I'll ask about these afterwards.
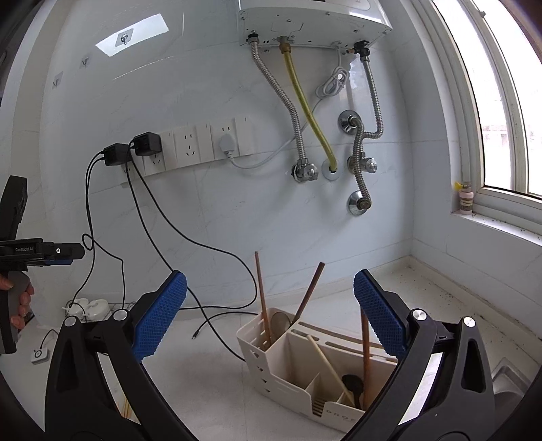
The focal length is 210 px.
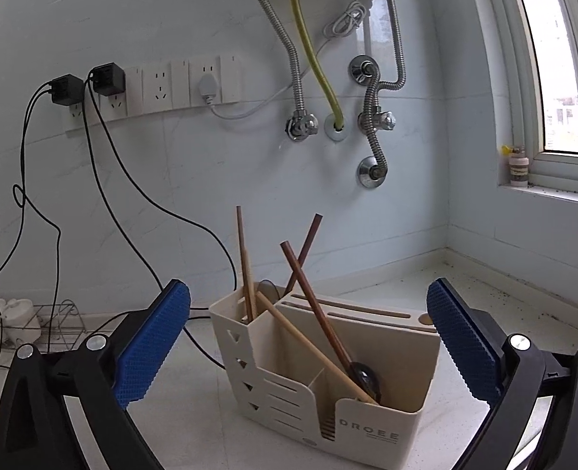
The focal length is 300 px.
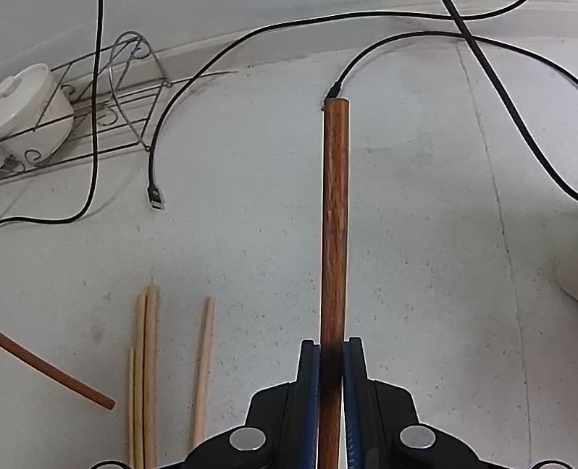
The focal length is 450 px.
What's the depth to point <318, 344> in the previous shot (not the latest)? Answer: approximately 10.5 in
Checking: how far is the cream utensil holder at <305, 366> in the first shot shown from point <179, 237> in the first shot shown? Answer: approximately 15.5 in
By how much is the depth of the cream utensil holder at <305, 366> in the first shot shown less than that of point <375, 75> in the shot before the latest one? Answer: 8.5 in
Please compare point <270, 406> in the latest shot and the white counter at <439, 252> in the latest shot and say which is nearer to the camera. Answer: point <270, 406> in the latest shot
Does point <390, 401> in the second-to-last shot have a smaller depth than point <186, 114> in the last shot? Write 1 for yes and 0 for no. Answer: 1
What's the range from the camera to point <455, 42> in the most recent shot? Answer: approximately 14.7 in
